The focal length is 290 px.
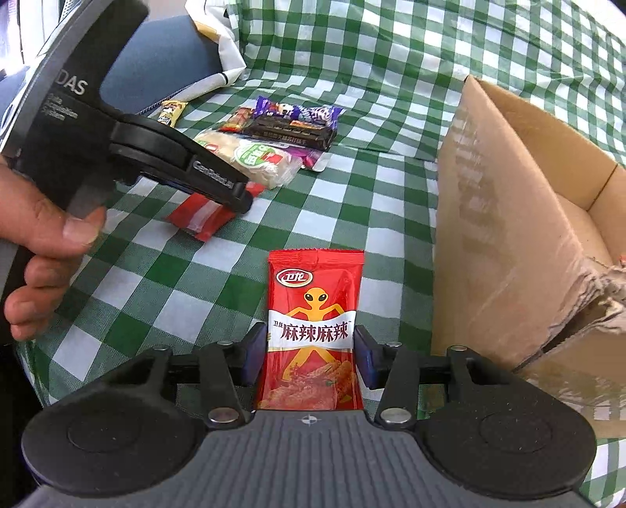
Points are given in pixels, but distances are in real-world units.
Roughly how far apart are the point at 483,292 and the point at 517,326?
0.039 metres

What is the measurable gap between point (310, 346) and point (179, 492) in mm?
99

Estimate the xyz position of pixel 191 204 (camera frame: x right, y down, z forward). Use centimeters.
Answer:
(-9.6, -4.6, 22.2)

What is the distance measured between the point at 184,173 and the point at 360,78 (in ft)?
1.587

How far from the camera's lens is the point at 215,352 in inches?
3.36

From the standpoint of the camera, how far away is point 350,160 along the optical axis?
33.1cm

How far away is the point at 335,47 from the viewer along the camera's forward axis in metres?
0.443

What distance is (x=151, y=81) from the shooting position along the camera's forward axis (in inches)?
12.40

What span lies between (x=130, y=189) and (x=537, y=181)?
329 millimetres

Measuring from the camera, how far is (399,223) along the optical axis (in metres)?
0.261

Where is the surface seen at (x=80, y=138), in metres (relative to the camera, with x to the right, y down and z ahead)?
(-0.100, -0.054, 0.089)

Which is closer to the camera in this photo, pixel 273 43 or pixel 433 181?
pixel 433 181

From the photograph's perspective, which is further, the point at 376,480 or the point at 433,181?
the point at 433,181

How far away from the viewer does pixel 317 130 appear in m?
0.338

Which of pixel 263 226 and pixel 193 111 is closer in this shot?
pixel 263 226

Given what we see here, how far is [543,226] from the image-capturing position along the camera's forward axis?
8.5cm

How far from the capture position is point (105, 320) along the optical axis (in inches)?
6.41
